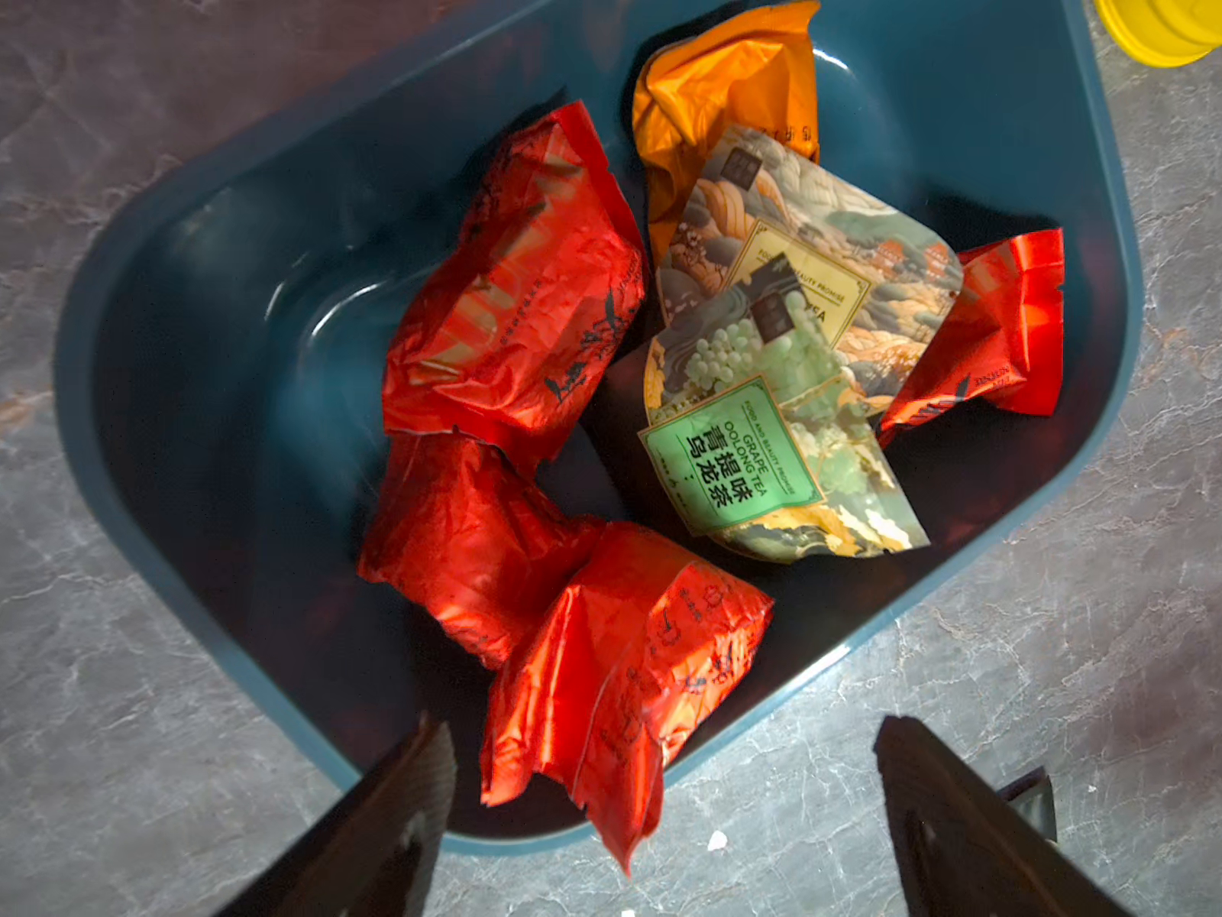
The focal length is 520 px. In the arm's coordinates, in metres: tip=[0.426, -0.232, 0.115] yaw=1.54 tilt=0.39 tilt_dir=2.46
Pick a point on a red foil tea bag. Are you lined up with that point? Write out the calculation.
Red foil tea bag: pixel (638, 654)
Where the gripper would land: (646, 685)
Error right in the image ≈ -0.001 m
Error up in the image ≈ 0.005 m
Image right, in the arm's axes = (cos(yaw), sin(yaw)) = (cos(1.54), sin(1.54)) = (0.031, 1.000)
Image up, in the arm's axes = (-sin(yaw), cos(yaw)) = (-1.000, 0.031)
Move = error right × image right + error up × image up = -0.001 × (0.031, 1.000) + 0.005 × (-1.000, 0.031) = (-0.005, -0.001) m
New position = tip + move = (0.426, -0.232) + (-0.005, -0.001) = (0.421, -0.233) m
Distance to move = √((-0.005)² + (-0.001)²) = 0.005 m
Lined up (within 0.02 m)? 0.005 < 0.02, so yes
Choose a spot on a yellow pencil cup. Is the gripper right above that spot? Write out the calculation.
Yellow pencil cup: pixel (1163, 33)
Where the gripper would land: (646, 685)
Error right in the image ≈ 0.216 m
Error up in the image ≈ 0.182 m
Image right, in the arm's axes = (cos(yaw), sin(yaw)) = (cos(1.54), sin(1.54)) = (0.031, 1.000)
Image up, in the arm's axes = (-sin(yaw), cos(yaw)) = (-1.000, 0.031)
Move = error right × image right + error up × image up = 0.216 × (0.031, 1.000) + 0.182 × (-1.000, 0.031) = (-0.175, 0.222) m
New position = tip + move = (0.426, -0.232) + (-0.175, 0.222) = (0.251, -0.010) m
Distance to move = √((-0.175)² + 0.222²) = 0.283 m
Lined up (within 0.02 m)? 0.283 ≥ 0.02, so no
